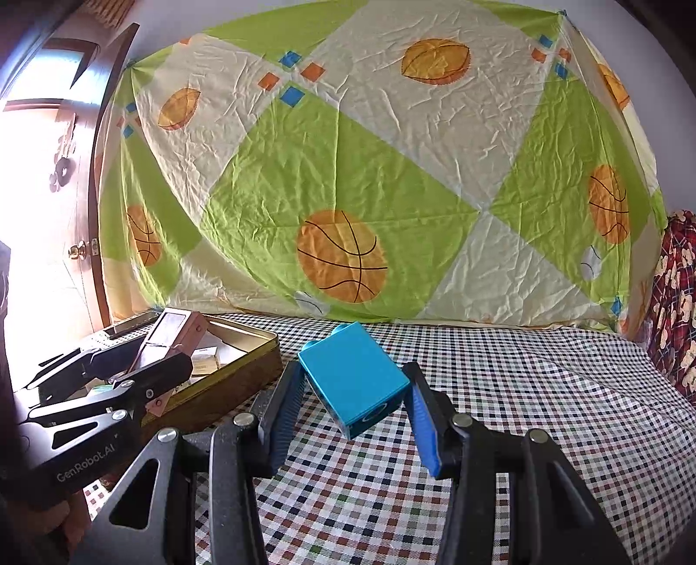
The picture puts pixel <312, 310> at a depth of 508 mm.
The distance from the camera to pixel <371, 455> is 202 mm.
Between pixel <310, 276> and pixel <394, 159>, the more distant from the lens is pixel <310, 276>.
Seen from the camera, pixel <421, 341> lies at a depth of 416 mm.
Between pixel <334, 427> and pixel <275, 191>, the one that lies farther from the camera is pixel <275, 191>.
